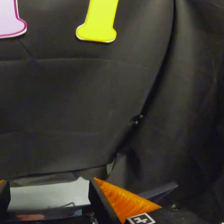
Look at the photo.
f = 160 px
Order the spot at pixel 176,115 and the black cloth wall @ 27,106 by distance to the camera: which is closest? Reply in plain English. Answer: Going with the black cloth wall @ 27,106.
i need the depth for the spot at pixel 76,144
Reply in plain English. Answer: Around 79.1 centimetres.
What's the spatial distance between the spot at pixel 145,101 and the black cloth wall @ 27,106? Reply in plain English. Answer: Roughly 57.1 centimetres in a straight line.
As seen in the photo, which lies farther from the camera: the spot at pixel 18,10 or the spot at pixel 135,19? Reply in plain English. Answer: The spot at pixel 135,19 is further away.
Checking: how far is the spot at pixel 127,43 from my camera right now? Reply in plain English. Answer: 56.3 centimetres from the camera.
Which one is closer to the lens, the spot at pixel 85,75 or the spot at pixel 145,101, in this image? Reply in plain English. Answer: Should be the spot at pixel 85,75.
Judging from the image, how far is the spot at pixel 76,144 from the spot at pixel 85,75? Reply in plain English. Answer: Roughly 42.5 centimetres.
